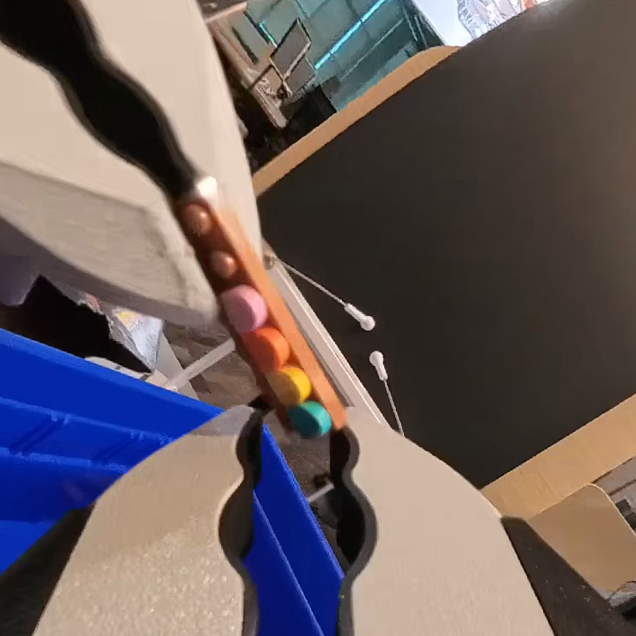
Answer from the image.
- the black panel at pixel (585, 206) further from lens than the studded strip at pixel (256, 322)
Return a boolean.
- true
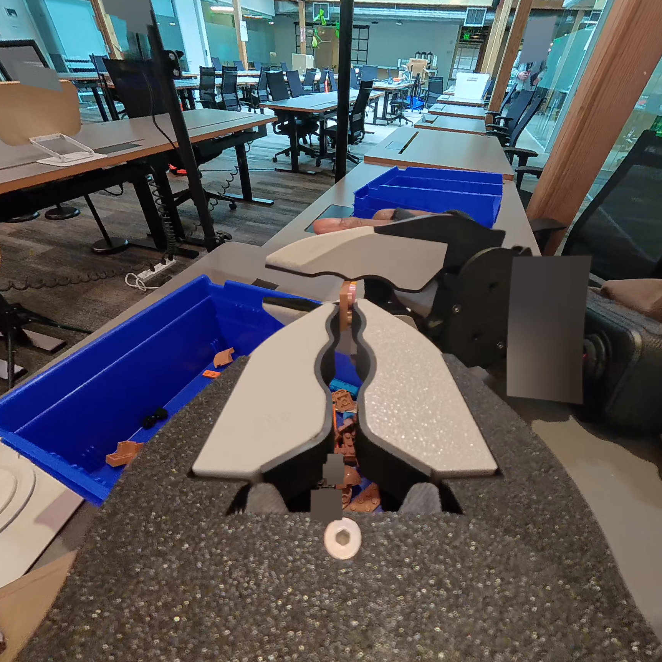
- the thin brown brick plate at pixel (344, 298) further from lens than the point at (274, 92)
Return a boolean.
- false
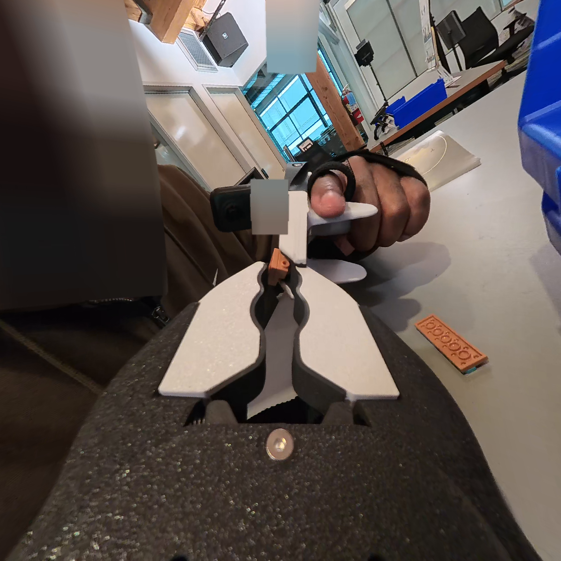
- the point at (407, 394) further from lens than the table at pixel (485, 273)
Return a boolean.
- false
